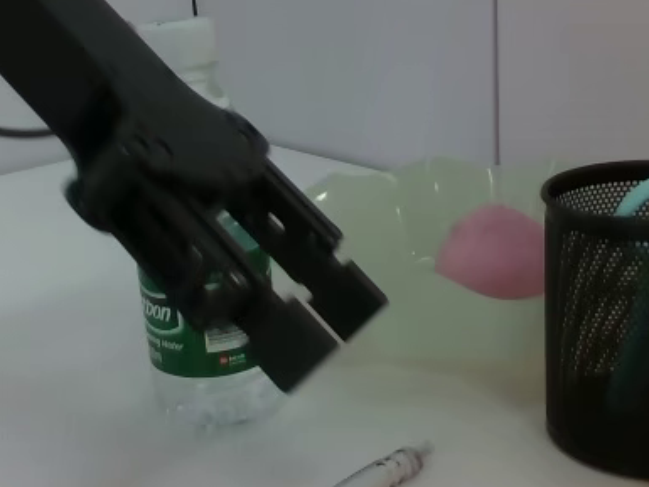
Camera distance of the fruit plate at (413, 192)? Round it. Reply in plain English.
62 centimeters.

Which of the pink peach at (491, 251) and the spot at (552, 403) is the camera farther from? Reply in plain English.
The pink peach at (491, 251) is farther.

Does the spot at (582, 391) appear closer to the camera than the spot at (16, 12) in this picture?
no

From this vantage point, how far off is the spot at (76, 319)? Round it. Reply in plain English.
About 59 centimeters.

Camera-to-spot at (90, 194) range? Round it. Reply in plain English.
The spot at (90, 194) sits about 31 centimeters away.

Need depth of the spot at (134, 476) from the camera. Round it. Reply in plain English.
Roughly 42 centimeters from the viewpoint.

